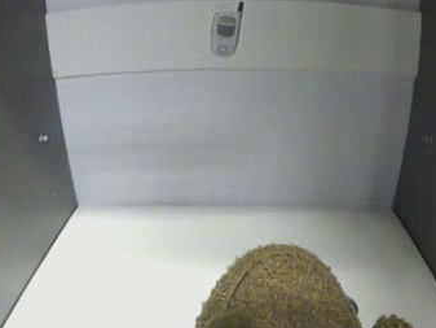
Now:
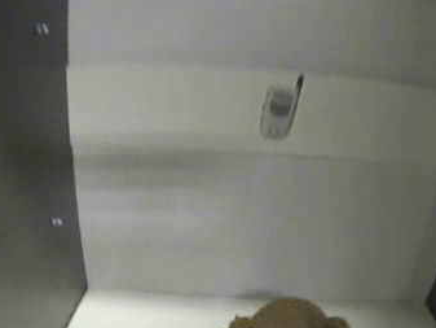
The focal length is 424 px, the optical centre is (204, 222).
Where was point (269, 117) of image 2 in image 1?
[218, 37]
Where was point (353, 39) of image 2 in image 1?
out of view
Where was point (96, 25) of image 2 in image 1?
out of view
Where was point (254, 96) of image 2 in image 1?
[203, 21]
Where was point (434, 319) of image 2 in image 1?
[397, 219]
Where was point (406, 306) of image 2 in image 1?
[371, 208]
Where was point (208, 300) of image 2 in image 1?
[183, 207]
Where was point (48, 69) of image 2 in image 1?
[29, 15]
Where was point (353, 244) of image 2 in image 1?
[310, 149]
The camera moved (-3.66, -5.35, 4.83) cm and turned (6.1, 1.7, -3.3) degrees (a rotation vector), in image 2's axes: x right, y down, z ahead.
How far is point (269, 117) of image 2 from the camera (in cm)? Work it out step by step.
Match in image 1: (218, 37)
Lens distortion: too large to triangulate
Depth ≈ 30.4 cm
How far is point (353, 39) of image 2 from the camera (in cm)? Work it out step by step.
Match in image 1: out of view, so can't triangulate
Depth ≈ 27.2 cm
